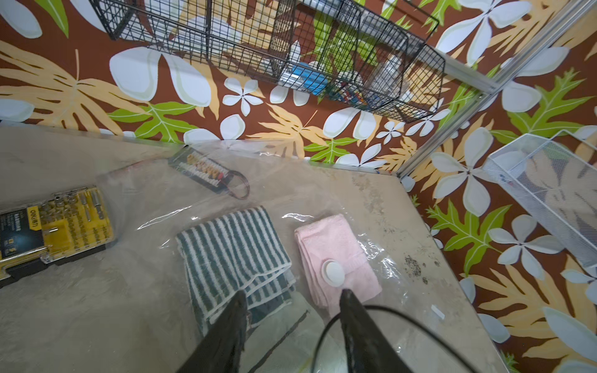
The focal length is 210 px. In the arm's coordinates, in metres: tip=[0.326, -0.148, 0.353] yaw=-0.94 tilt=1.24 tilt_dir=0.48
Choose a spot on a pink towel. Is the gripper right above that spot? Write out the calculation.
Pink towel: at (326, 238)
Where the gripper would land: (213, 362)
Gap right in the image ~ 0.202 m
Gap up in the image ~ 0.220 m
Image right, in the arm's axes = (cos(yaw), sin(yaw)) = (cos(-0.94), sin(-0.94)) = (0.590, -0.808)
Image up, in the arm's axes = (-sin(yaw), cos(yaw)) = (0.808, 0.590)
Move = gap right * image right + gap up * image up = 0.202 * (0.590, -0.808) + 0.220 * (0.808, 0.590) = (0.297, -0.033) m
New position = tip + move = (0.326, -0.148) + (0.297, -0.033) = (0.623, -0.181) m
Length of the move = sqrt(0.297**2 + (-0.033)**2) = 0.299 m
Lined up (within 0.02 m)? 0.299 >= 0.02, so no
